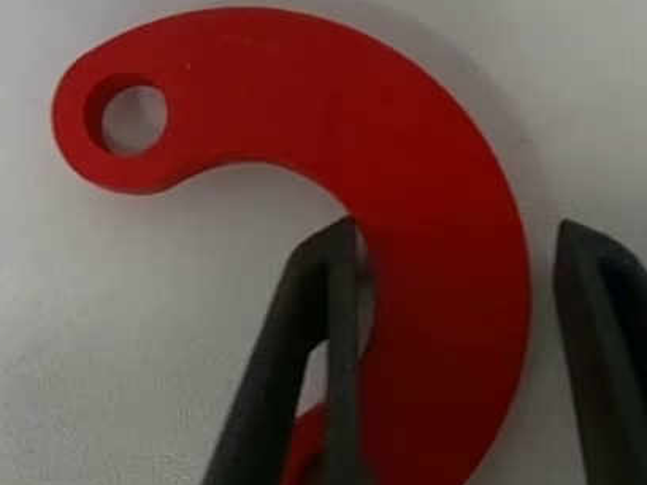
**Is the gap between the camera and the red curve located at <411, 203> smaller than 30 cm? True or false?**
true

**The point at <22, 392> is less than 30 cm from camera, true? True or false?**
true

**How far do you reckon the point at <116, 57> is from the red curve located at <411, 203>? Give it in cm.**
4.2 cm

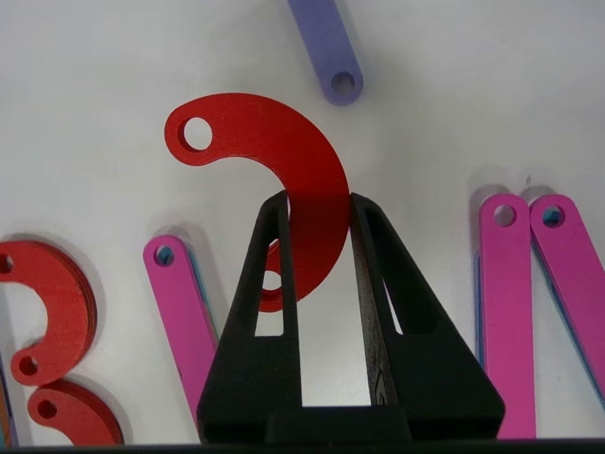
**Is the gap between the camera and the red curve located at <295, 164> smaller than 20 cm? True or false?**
true

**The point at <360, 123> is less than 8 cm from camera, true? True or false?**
false

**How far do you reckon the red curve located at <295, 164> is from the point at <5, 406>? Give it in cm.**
19.4 cm

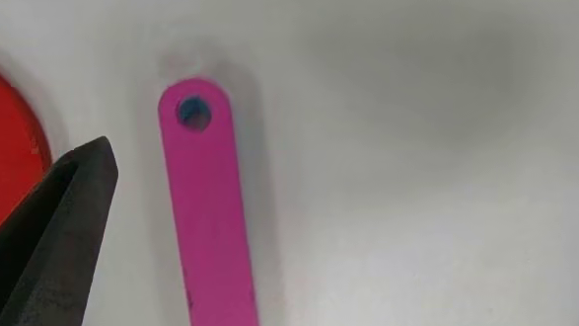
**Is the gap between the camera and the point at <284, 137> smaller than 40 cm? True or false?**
true

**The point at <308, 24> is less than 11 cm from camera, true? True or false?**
false

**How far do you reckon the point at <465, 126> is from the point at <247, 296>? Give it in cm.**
8.2 cm

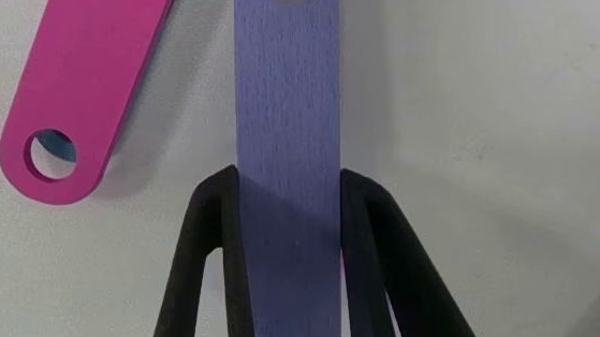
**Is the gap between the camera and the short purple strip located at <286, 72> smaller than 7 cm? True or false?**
false

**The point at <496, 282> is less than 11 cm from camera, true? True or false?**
false

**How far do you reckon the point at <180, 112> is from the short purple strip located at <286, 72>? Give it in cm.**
2.8 cm

